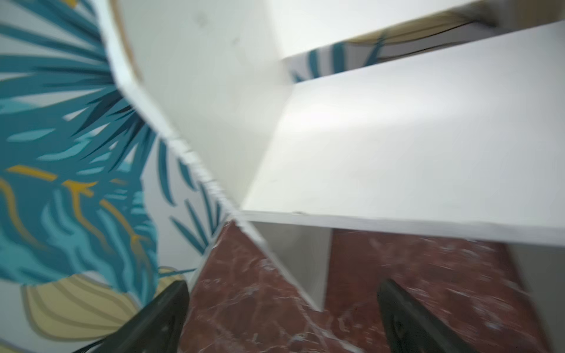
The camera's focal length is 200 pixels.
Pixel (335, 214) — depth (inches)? ~3.9 inches.
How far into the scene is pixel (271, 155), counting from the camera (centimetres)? ~14.6 centimetres.
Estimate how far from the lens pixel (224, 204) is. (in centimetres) ~11.9 centimetres.
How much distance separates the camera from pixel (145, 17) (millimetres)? ~72 millimetres.
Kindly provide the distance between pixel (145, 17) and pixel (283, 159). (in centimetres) ~9.5 centimetres.
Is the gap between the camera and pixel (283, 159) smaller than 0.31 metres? Yes.
